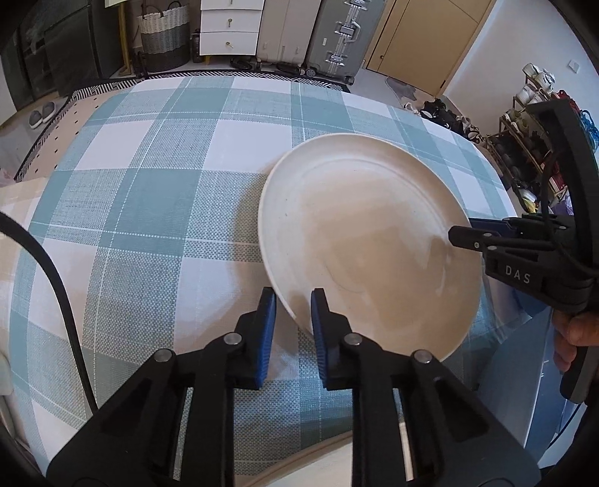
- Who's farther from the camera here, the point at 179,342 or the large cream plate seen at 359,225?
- The large cream plate seen at 359,225
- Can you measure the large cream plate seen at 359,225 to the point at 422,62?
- 233.9 cm
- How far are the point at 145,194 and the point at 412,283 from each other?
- 22.0 cm
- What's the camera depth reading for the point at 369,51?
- 145.2 cm
